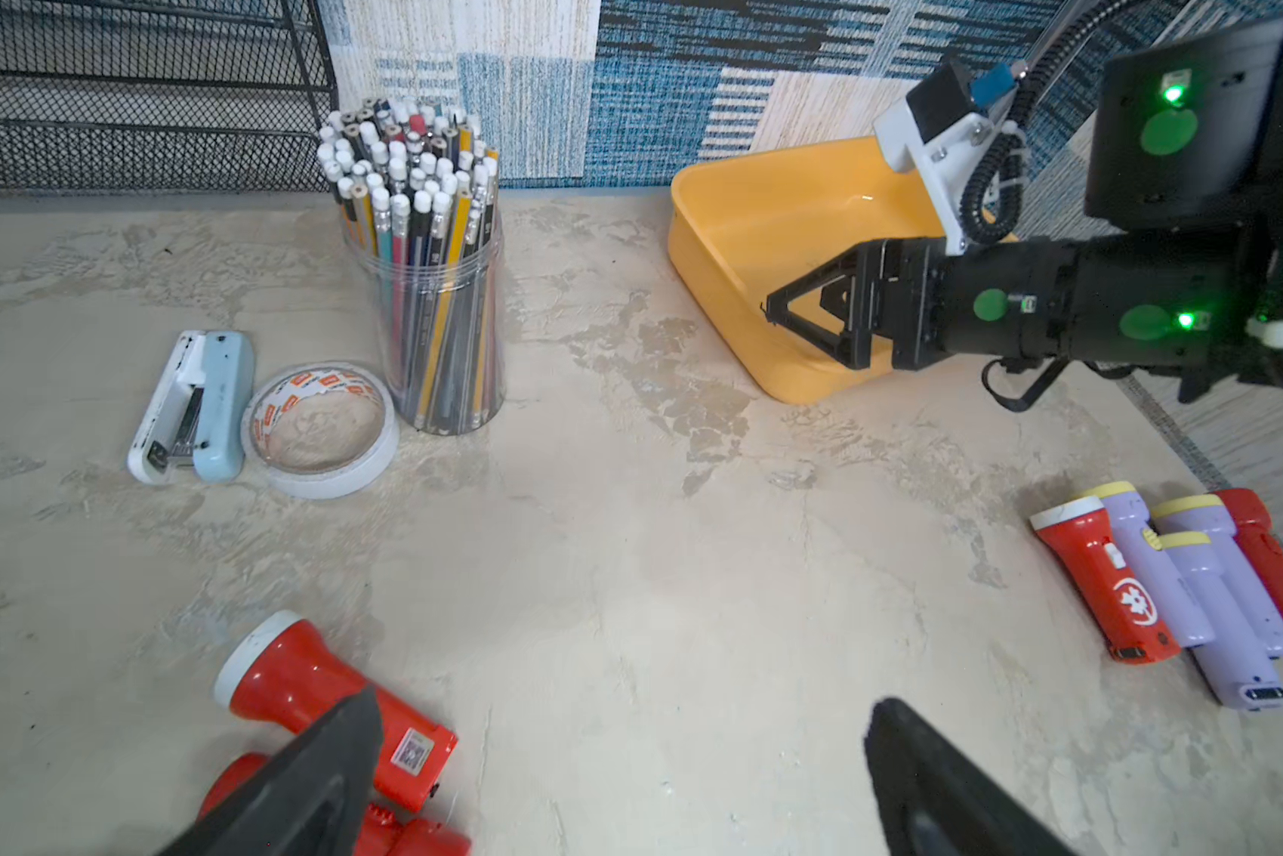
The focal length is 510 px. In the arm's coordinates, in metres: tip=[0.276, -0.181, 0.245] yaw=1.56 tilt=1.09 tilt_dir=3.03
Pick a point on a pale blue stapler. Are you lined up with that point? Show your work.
Pale blue stapler: pixel (193, 405)
Where the gripper would land if lowered vertically: (553, 787)
Offset right in the image ≈ -0.251 m
Offset up in the image ≈ 0.194 m
Image right, in the arm's axes = (cos(yaw), sin(yaw)) = (cos(1.56), sin(1.56)) = (0.011, 1.000)
Image up, in the arm's axes = (-sin(yaw), cos(yaw)) = (-1.000, 0.011)
Move = offset right × image right + offset up × image up = -0.251 × (0.011, 1.000) + 0.194 × (-1.000, 0.011) = (-0.197, -0.249) m
Target = tip + move = (0.276, -0.181) + (-0.197, -0.249) = (0.079, -0.430) m
Length of the move = √((-0.197)² + (-0.249)²) = 0.318 m
Lined up (within 0.02 m)? 0.318 ≥ 0.02, so no
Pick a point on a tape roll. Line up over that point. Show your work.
Tape roll: pixel (319, 431)
Where the gripper would land if lowered vertically: (553, 787)
Offset right in the image ≈ -0.182 m
Offset up in the image ≈ 0.198 m
Image right, in the arm's axes = (cos(yaw), sin(yaw)) = (cos(1.56), sin(1.56)) = (0.011, 1.000)
Image up, in the arm's axes = (-sin(yaw), cos(yaw)) = (-1.000, 0.011)
Move = offset right × image right + offset up × image up = -0.182 × (0.011, 1.000) + 0.198 × (-1.000, 0.011) = (-0.200, -0.180) m
Target = tip + move = (0.276, -0.181) + (-0.200, -0.180) = (0.076, -0.361) m
Length of the move = √((-0.200)² + (-0.180)²) = 0.269 m
Already lined up (within 0.02 m)? 0.269 ≥ 0.02, so no
